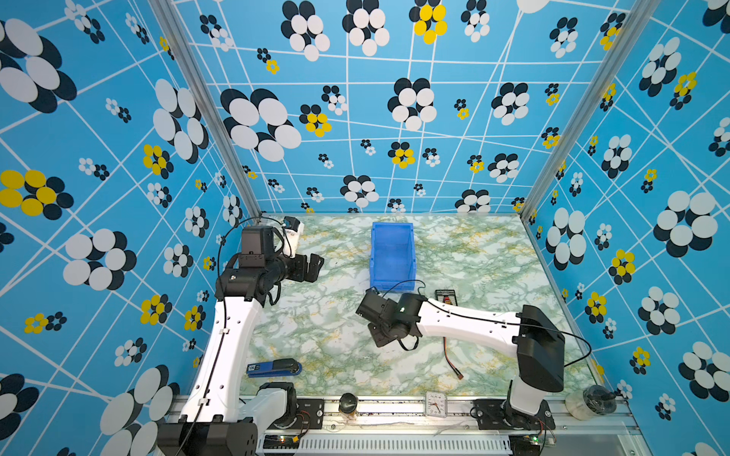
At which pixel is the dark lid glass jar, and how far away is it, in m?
(348, 402), 0.678 m
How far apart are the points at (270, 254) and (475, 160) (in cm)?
84.5
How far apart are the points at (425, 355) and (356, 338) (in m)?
0.22
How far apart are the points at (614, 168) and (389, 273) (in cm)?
74.8
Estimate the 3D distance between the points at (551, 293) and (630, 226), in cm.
32.6
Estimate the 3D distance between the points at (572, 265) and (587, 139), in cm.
41.8
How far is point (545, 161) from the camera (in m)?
1.05
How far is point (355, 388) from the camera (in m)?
0.80
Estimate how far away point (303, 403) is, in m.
0.76
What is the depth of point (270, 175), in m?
1.11
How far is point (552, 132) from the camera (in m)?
0.97
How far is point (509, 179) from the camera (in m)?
1.12
